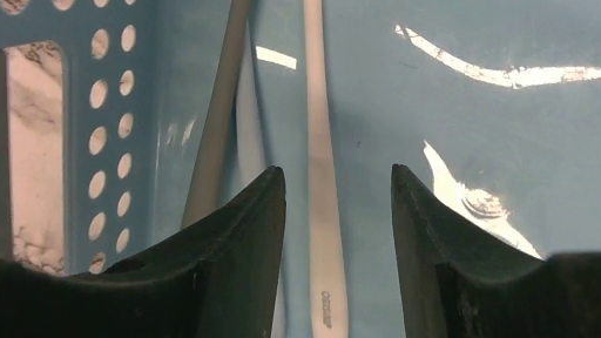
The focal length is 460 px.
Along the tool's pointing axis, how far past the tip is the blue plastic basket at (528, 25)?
0.050 m
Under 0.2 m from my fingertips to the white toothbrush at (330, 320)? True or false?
True
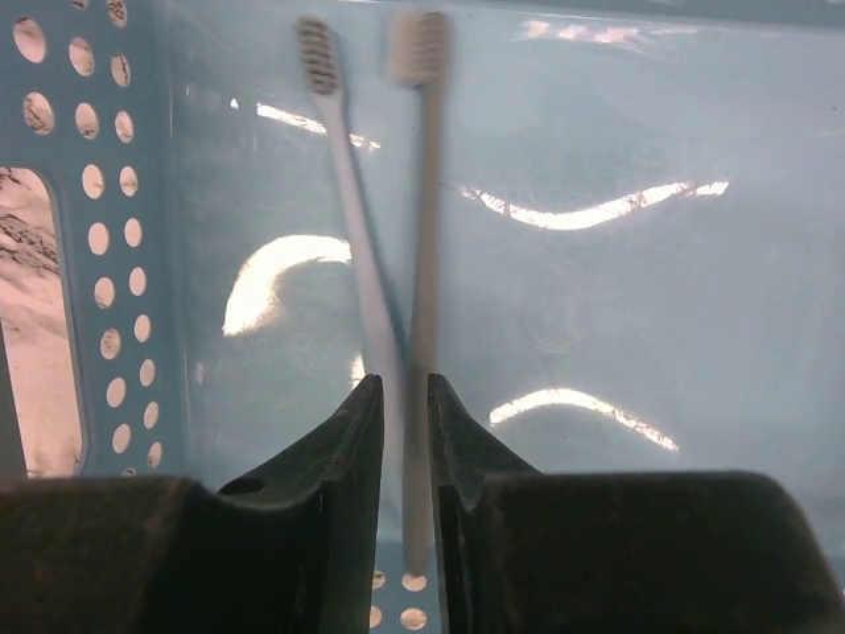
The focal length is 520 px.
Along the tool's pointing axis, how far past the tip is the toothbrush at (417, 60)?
0.083 m
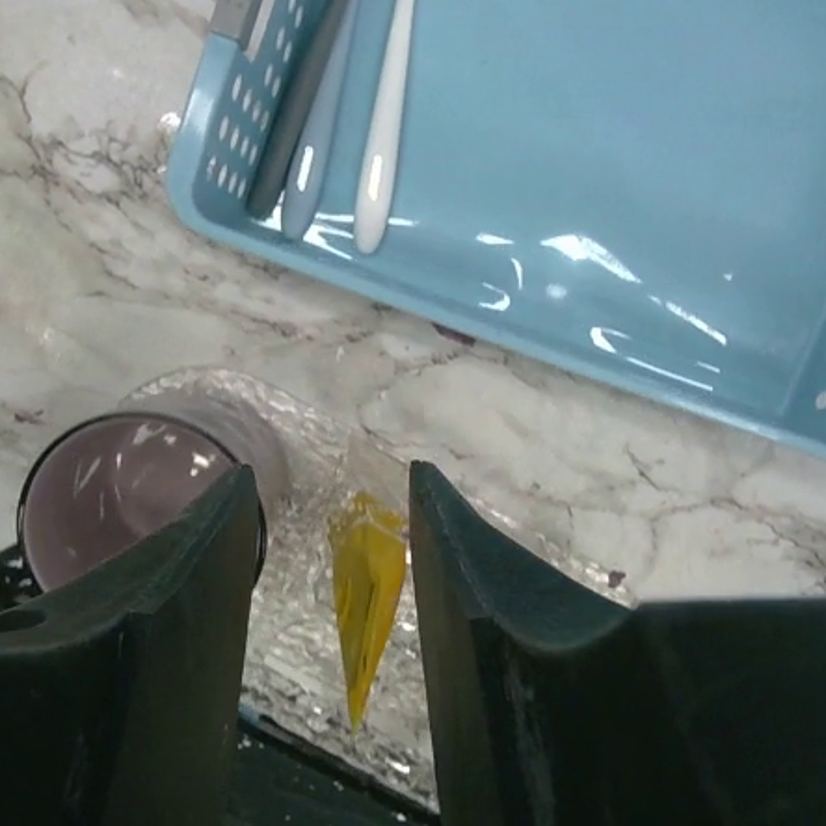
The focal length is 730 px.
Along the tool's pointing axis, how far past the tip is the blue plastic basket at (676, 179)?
0.199 m
